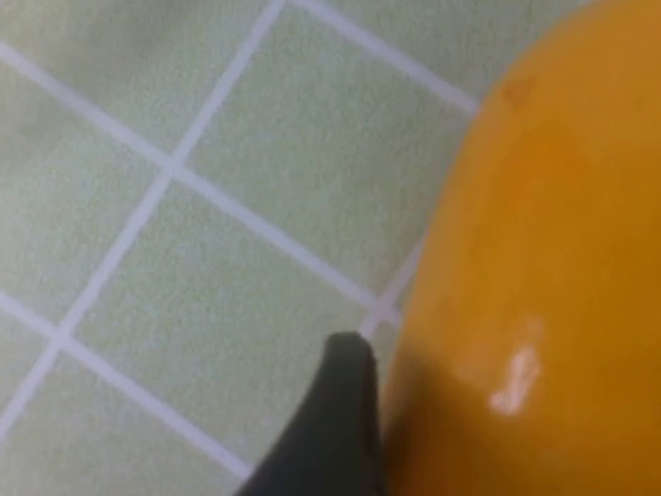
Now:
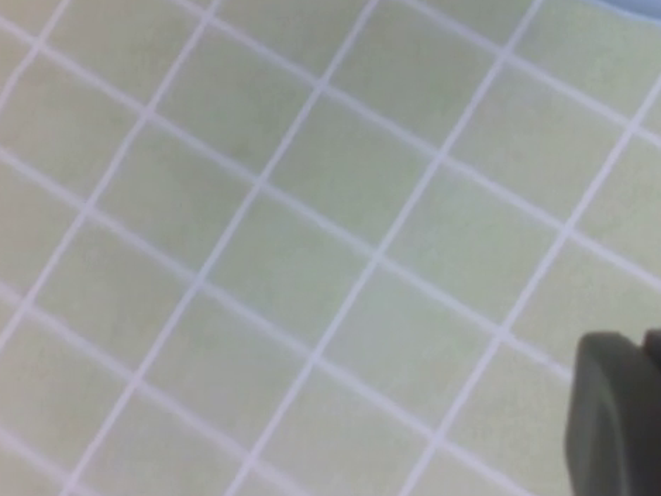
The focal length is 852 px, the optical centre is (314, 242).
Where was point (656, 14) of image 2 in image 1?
out of view
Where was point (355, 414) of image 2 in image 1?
out of view
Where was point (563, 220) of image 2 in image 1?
out of view
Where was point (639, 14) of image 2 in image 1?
out of view
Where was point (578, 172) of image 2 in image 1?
out of view
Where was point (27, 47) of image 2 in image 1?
out of view
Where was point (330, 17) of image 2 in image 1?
out of view
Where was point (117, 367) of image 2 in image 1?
out of view
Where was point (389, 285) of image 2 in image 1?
out of view
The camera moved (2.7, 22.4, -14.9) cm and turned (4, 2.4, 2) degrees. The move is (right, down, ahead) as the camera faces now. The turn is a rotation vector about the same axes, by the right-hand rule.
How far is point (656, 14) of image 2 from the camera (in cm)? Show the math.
Match in image 1: out of view, so can't triangulate
Depth by eye ~ 28.1 cm
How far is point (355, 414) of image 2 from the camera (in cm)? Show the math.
Match in image 1: out of view, so can't triangulate
Depth by eye ~ 28.6 cm
